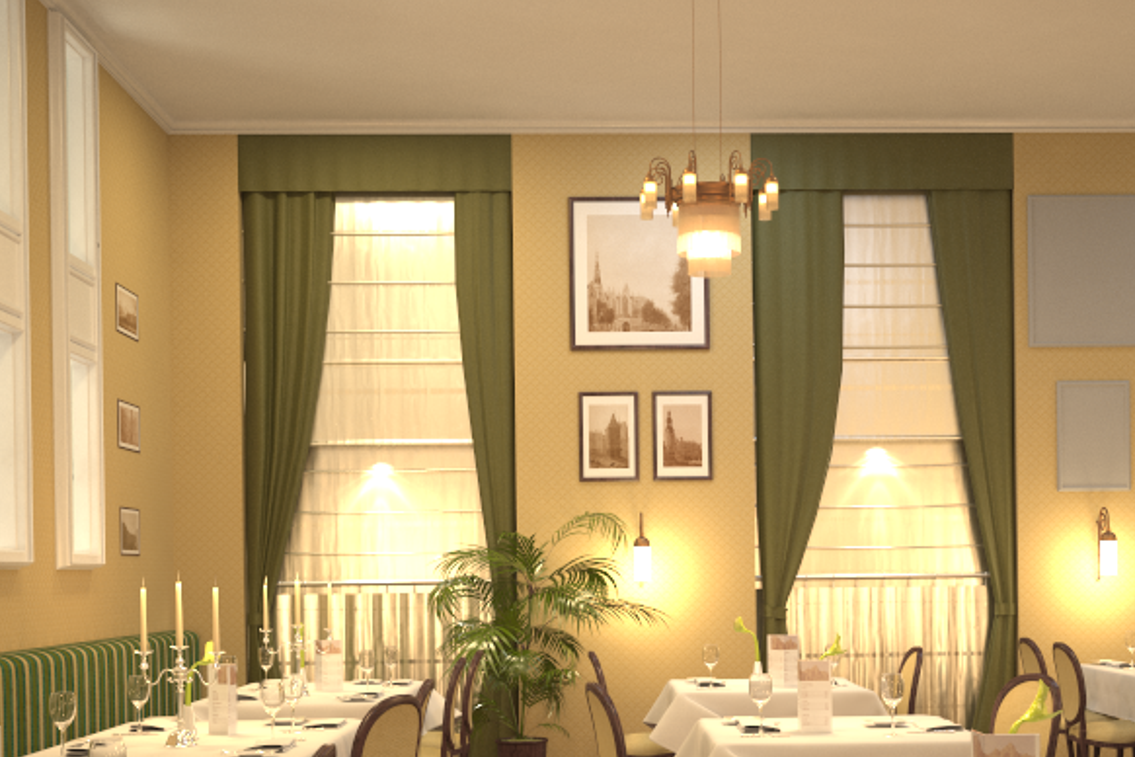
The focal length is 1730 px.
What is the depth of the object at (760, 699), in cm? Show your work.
Endpoints: (758, 669), (758, 733)
True size ≈ 24.1 cm
Size in the image = 733 − 669 = 64 px
Depth = focal length × true size ÷ size in the image = 1730 × 24.1 ÷ 64 = 651.5 cm
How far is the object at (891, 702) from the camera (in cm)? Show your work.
Endpoints: (889, 671), (893, 734)
True size ≈ 23.5 cm
Size in the image = √((893 − 889)² + (734 − 671)²) = 63 px
Depth = focal length × true size ÷ size in the image = 1730 × 23.5 ÷ 63 = 645.3 cm
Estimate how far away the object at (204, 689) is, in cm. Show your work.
Endpoints: (217, 650), (180, 739)
True size ≈ 36.6 cm
Size in the image = √((217 − 180)² + (739 − 650)²) = 96 px
Depth = focal length × true size ÷ size in the image = 1730 × 36.6 ÷ 96 = 659.6 cm
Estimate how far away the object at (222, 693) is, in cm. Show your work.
Endpoints: (223, 661), (222, 735)
True size ≈ 29.4 cm
Size in the image = √((223 − 222)² + (735 − 661)²) = 74 px
Depth = focal length × true size ÷ size in the image = 1730 × 29.4 ÷ 74 = 687.3 cm
